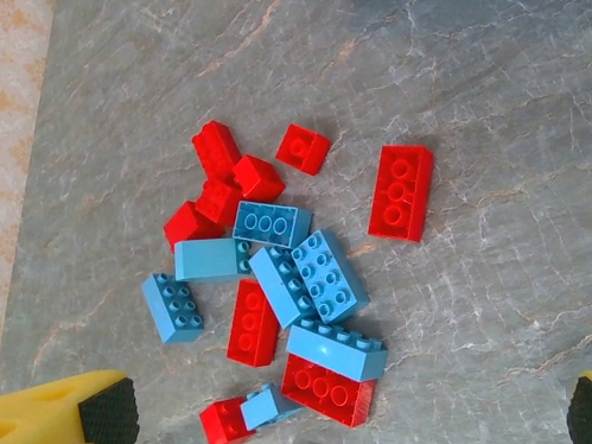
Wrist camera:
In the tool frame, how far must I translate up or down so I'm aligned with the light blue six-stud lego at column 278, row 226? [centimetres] 9.6 centimetres down
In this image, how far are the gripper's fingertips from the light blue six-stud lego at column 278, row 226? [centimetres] 28.3 centimetres
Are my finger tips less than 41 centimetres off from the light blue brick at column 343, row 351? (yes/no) yes
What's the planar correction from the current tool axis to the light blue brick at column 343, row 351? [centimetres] 0.5 centimetres left, 14.0 centimetres down
